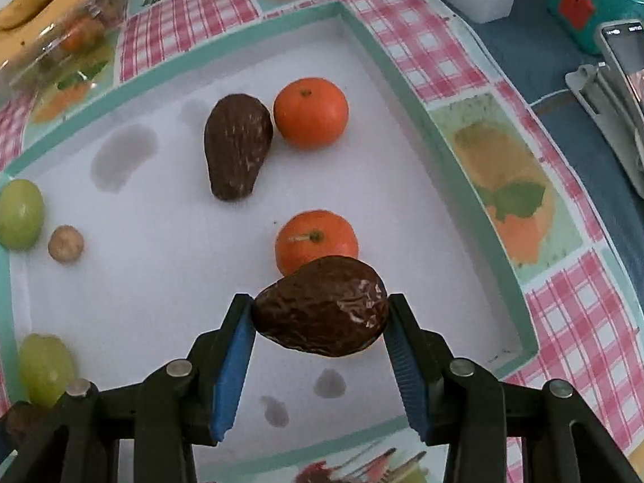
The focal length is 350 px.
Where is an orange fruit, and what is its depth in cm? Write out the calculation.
Pixel: (309, 108)
Edge pixels: (274, 118), (348, 108)
Size in pixels = sqrt((348 - 274)^2 + (118 - 108)^2) = 75 px
Actual size ≈ 3.8 cm
Depth = focal length * actual size / size in pixels = 350 * 3.8 / 75 = 17.7 cm
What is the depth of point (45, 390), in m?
0.130
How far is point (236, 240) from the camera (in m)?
0.178
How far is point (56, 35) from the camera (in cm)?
22.8
